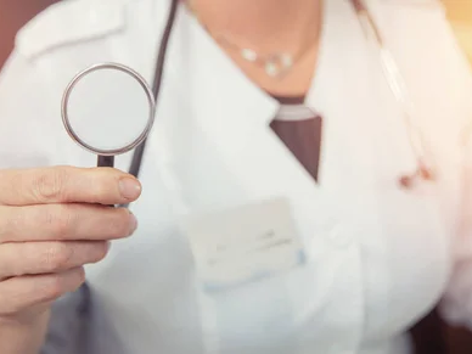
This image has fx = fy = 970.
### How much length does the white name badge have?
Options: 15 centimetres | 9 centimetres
9 centimetres

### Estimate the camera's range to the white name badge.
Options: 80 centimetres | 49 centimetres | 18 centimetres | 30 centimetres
80 centimetres

